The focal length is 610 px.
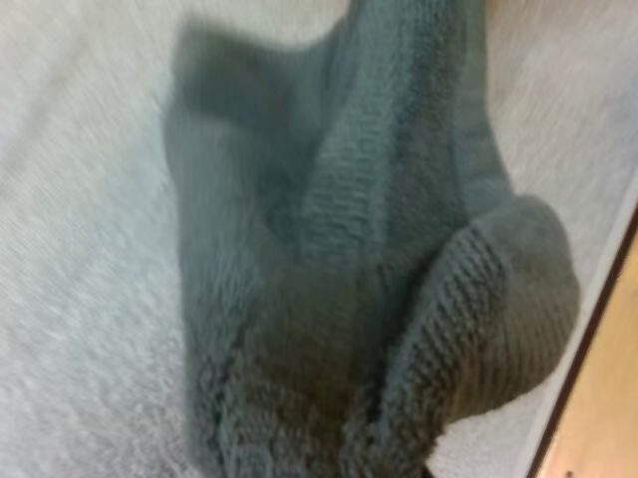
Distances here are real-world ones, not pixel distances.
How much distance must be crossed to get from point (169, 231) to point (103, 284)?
0.144 ft

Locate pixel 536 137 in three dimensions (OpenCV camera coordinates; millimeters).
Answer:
(114, -62, 339)

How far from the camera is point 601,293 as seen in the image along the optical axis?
12.81 inches

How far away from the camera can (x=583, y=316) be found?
1.060 feet

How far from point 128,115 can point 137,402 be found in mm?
153

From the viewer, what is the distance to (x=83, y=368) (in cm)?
31.3

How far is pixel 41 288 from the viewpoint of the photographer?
31.8 cm

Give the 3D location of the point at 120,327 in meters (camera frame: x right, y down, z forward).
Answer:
(-0.109, 0.041, 0.317)

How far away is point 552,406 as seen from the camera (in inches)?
12.33

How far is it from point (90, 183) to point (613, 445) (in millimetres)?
303

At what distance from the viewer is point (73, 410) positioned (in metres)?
0.310

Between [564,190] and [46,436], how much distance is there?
0.300 meters

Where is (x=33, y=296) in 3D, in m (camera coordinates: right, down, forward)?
(-0.154, 0.025, 0.318)

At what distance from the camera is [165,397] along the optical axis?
1.022 feet

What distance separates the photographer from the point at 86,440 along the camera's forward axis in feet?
1.010

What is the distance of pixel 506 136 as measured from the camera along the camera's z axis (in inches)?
13.36

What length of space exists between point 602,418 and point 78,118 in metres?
0.317

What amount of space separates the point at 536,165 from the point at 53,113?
265 mm
